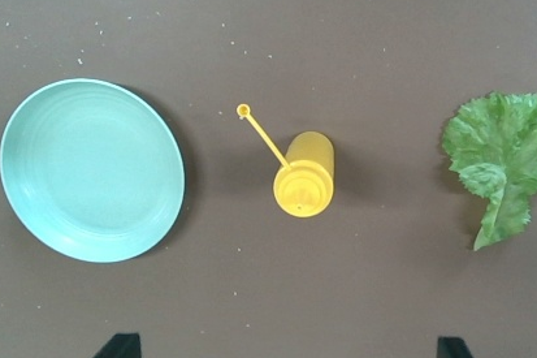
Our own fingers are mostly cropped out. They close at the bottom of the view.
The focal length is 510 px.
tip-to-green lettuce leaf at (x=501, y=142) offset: Right 0.194 meters / up 0.041 meters / forward 0.359 meters
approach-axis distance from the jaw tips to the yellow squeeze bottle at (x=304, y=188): 0.229 meters
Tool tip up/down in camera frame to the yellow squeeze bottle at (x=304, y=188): Up
